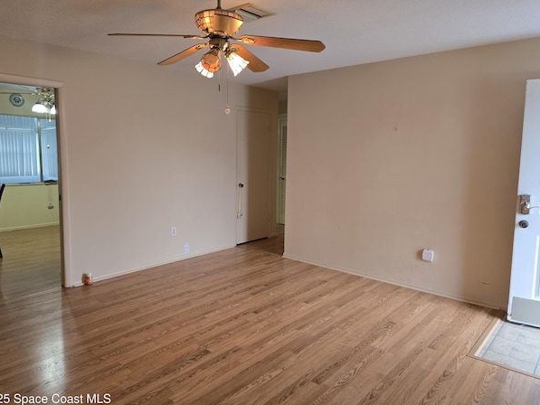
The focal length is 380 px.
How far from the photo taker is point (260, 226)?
20.2ft

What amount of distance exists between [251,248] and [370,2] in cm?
385

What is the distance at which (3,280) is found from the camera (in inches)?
159

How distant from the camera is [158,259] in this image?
469 centimetres

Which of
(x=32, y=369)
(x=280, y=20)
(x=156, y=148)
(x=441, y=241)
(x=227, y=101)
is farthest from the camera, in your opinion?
(x=227, y=101)

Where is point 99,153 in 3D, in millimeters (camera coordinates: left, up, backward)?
(1830, 528, -4005)

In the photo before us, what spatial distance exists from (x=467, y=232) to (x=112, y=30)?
12.0 feet

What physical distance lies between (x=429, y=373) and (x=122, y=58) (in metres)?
4.09

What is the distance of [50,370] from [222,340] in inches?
44.8

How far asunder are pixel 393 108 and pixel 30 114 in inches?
258

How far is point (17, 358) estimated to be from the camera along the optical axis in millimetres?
2504

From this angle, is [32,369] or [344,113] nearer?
[32,369]

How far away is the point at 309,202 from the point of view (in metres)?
4.85

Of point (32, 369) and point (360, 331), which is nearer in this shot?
point (32, 369)

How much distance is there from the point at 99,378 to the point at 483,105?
12.4 ft

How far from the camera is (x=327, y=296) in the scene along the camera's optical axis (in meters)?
3.76

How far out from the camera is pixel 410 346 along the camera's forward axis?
2.79 m

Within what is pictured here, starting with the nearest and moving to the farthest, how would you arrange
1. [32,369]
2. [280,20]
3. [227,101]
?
[32,369], [280,20], [227,101]

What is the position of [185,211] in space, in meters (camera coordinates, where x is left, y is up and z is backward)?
(1.11, -0.11, -4.94)

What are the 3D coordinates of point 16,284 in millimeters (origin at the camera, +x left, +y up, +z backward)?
(2682, -867, -3948)

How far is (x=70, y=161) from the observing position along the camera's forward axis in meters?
3.77

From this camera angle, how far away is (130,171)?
430 cm

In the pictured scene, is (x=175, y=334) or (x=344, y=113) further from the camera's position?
(x=344, y=113)
